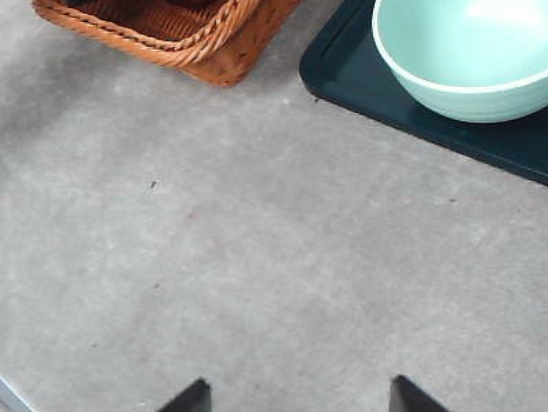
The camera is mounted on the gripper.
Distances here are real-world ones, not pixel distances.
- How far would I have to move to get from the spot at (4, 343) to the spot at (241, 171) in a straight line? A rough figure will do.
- 19 cm
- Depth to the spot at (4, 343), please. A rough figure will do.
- 40 cm
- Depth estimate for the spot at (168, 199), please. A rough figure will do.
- 41 cm
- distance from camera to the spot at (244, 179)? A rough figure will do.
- 39 cm
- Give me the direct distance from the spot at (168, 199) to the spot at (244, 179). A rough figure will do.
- 5 cm
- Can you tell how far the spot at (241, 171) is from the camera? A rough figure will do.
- 40 cm
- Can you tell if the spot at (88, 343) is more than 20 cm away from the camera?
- yes
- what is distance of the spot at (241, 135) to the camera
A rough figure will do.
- 41 cm
